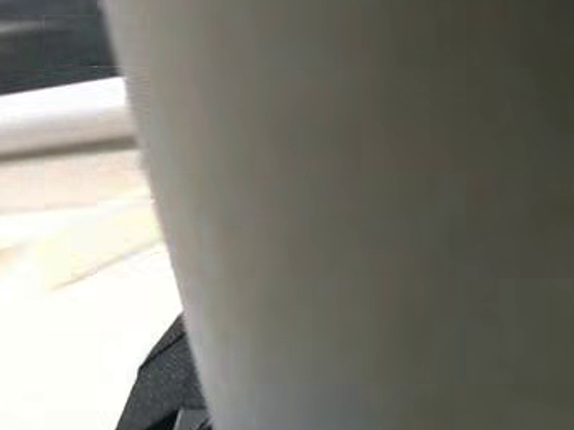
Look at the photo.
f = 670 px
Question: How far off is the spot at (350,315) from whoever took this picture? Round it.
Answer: In camera coordinates, the spot at (350,315) has a depth of 5cm.

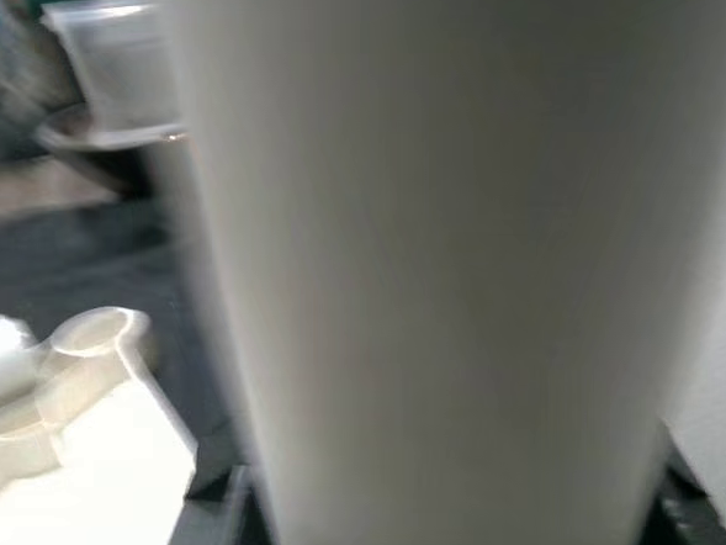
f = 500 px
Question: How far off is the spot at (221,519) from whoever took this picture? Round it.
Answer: In camera coordinates, the spot at (221,519) has a depth of 6cm.

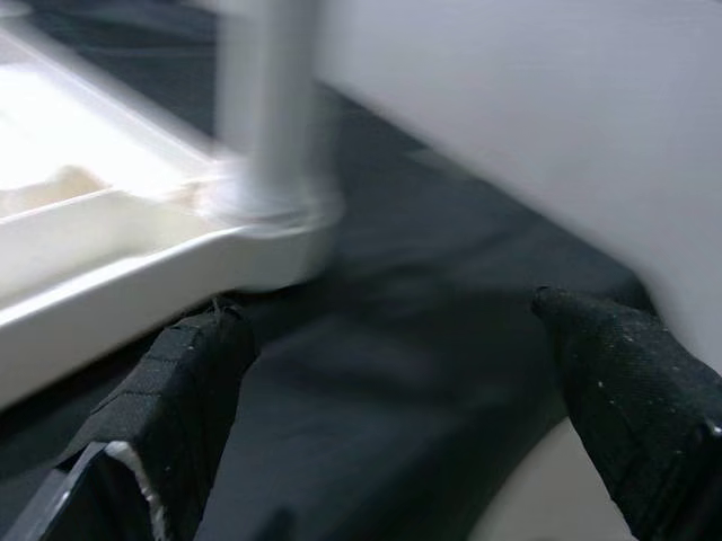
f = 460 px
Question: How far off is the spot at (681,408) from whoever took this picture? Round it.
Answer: In camera coordinates, the spot at (681,408) has a depth of 6cm.

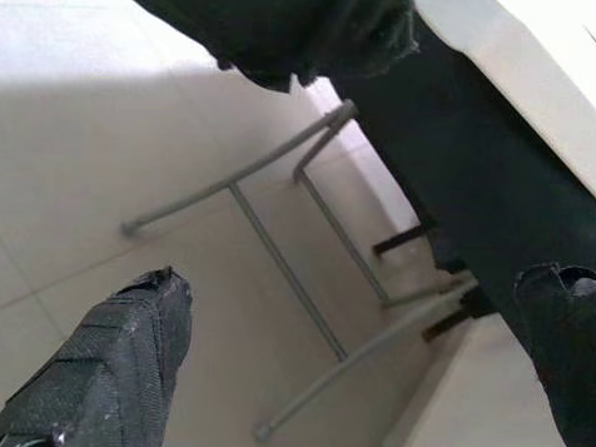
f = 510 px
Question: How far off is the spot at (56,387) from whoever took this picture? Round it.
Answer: In camera coordinates, the spot at (56,387) has a depth of 6cm.

